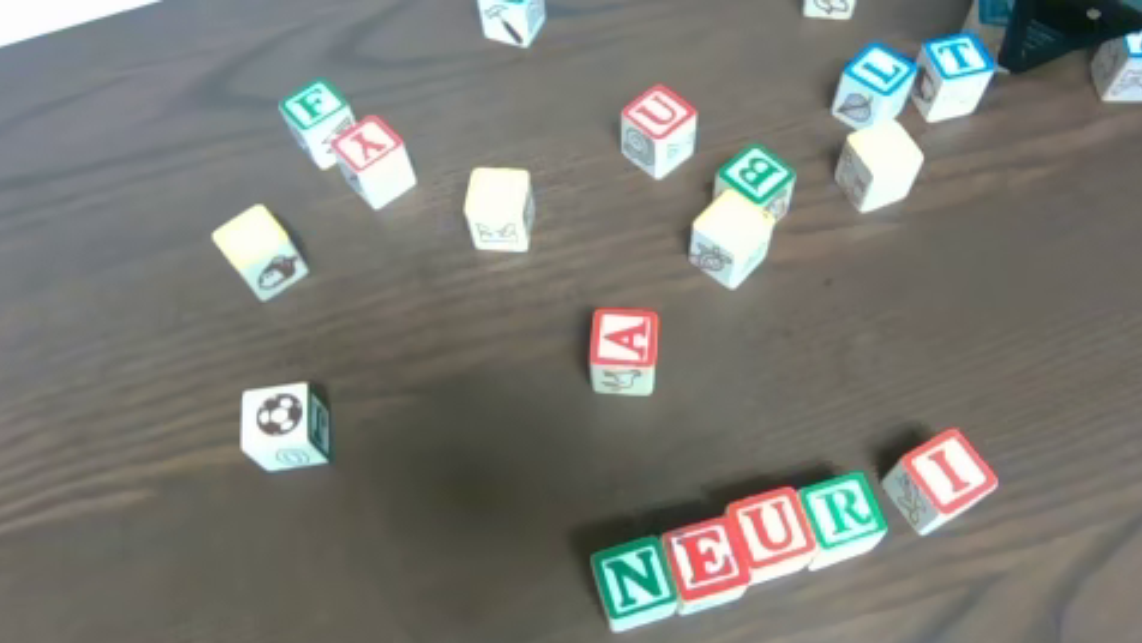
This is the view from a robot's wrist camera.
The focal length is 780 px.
Suppose the block at column 939, row 481 moved straight down the image without any sideways drift. Would it end up in the left half of the frame?
[A] yes
[B] no
Answer: B
Taking the top-left corner as the origin, which would have the maximum y pixel coordinate, the white cube at column 881, row 159 or the block at column 939, row 481?
[A] the white cube
[B] the block
Answer: B
In a horizontally flipped, selfie-style version of this photo, is the white cube at column 881, row 159 on the left or right?
[A] right
[B] left
Answer: B
Relative to the block at column 939, row 481, is steering to the left a move away from or toward it?
[A] toward
[B] away from
Answer: B
